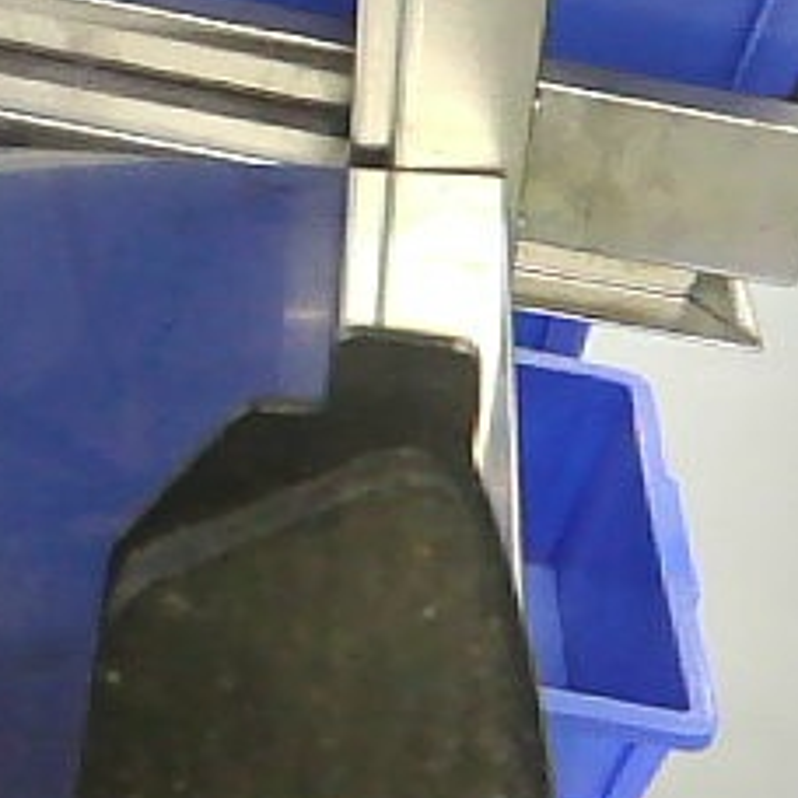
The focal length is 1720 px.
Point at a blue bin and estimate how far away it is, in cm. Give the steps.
Location: (610, 582)
Endpoints: (579, 364), (640, 797)
Span in pixels = sqrt((640 - 579)^2 + (797 - 364)^2) = 437 px
Real span ≈ 31.2 cm
Distance = focal length * real span / span in pixels = 1720 * 31.2 / 437 = 122.8 cm
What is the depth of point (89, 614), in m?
0.45
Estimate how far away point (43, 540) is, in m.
0.46
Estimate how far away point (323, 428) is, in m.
0.12
